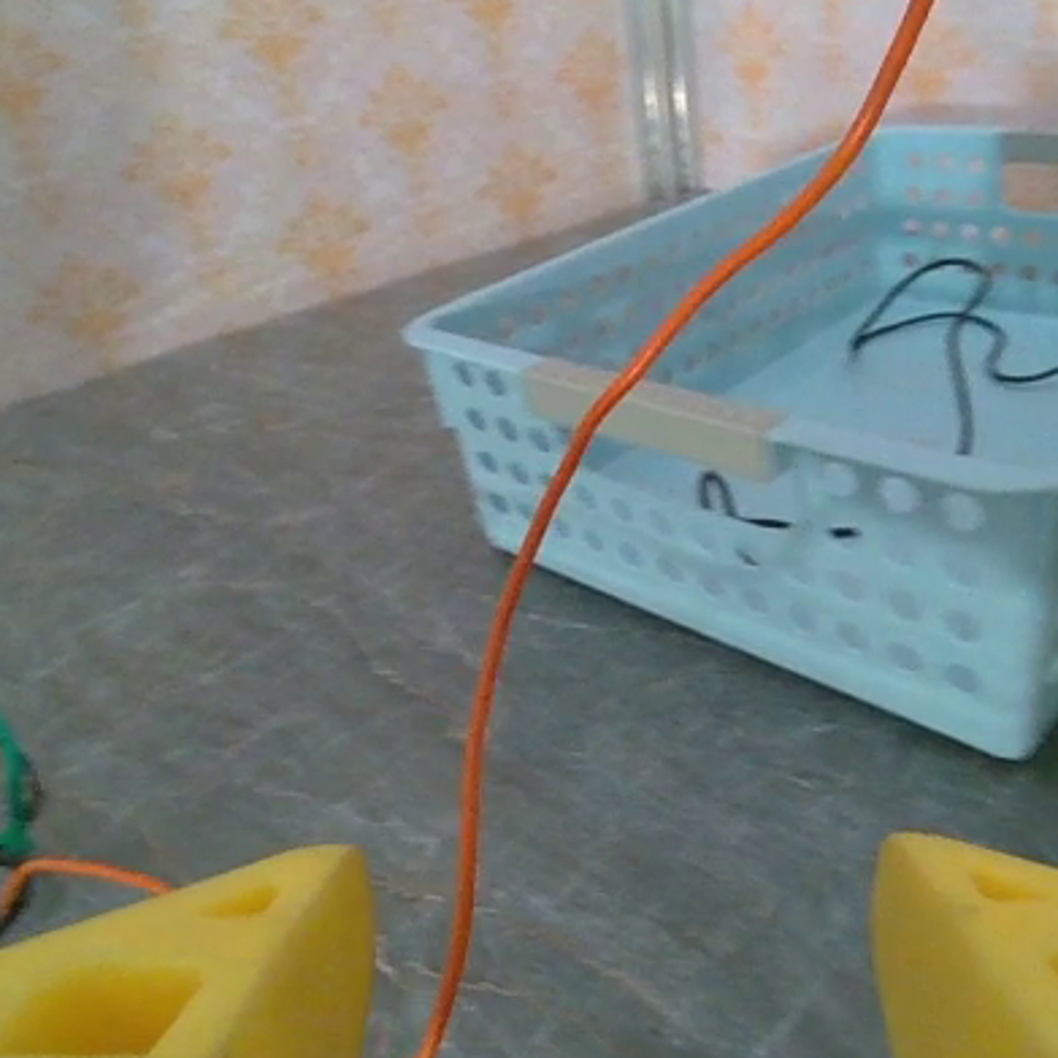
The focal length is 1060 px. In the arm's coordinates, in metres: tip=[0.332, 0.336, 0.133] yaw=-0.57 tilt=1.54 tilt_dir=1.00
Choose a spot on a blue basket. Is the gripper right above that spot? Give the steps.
Blue basket: at (924, 577)
Going straight down, the gripper lands: below the picture
Offset right in the picture: about 0.063 m
Offset up in the picture: about 0.130 m
Picture right, in the arm's axes = (cos(yaw), sin(yaw)) = (cos(-0.57), sin(-0.57)) = (0.842, -0.540)
Picture up, in the arm's axes = (-sin(yaw), cos(yaw)) = (0.540, 0.842)
Move = offset right * picture right + offset up * picture up = 0.063 * (0.842, -0.540) + 0.130 * (0.540, 0.842) = (0.123, 0.075) m
Goal = tip + move = (0.332, 0.336) + (0.123, 0.075) = (0.455, 0.411) m
Length of the move = sqrt(0.123^2 + 0.075^2) = 0.144 m
Lined up (within 0.02 m)? 0.144 >= 0.02, so no
